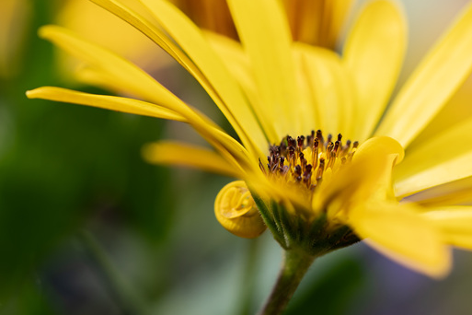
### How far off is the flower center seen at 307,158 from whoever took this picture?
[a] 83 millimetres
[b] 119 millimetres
b

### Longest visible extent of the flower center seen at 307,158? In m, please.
0.012 metres

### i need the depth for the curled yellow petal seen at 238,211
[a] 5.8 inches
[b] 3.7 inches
b

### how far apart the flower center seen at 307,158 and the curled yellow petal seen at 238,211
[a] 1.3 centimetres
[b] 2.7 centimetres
b

